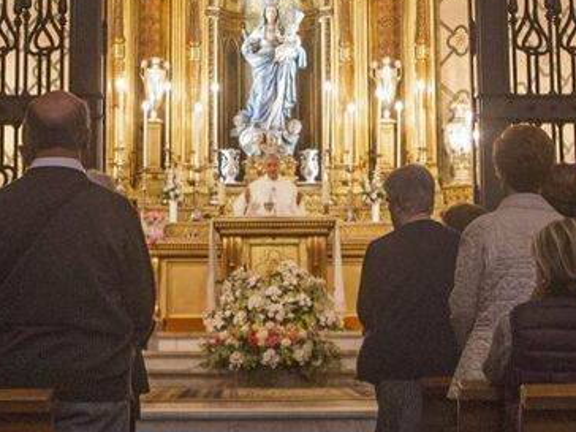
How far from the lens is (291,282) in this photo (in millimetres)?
8287

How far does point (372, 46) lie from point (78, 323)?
11159mm

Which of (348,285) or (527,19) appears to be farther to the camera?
(348,285)

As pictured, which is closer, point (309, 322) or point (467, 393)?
point (467, 393)

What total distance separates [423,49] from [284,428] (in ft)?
26.3

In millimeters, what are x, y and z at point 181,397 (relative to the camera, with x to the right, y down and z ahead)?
(-632, 1075, 7728)

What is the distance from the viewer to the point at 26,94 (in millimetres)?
6577

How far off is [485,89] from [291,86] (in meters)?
7.48

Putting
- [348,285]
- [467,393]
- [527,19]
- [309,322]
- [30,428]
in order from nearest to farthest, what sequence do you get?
[30,428], [467,393], [527,19], [309,322], [348,285]

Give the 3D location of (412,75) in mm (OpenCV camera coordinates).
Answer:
(1311, -1488, 13712)

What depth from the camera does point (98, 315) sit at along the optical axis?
10.9 feet

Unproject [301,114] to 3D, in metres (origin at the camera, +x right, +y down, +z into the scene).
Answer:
(0.15, -1.11, 14.23)

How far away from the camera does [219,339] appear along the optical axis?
8.44 m

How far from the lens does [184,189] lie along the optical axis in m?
13.2

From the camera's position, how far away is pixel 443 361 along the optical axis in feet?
15.1

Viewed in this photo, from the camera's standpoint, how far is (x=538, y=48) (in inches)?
275

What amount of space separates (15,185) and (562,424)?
59.2 inches

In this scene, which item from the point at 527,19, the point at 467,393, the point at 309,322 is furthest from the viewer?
the point at 309,322

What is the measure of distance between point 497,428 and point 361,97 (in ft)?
34.4

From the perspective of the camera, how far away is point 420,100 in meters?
13.6

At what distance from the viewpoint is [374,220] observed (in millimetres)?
13060

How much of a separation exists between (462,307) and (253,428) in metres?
2.69

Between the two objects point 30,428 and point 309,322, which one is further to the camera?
point 309,322
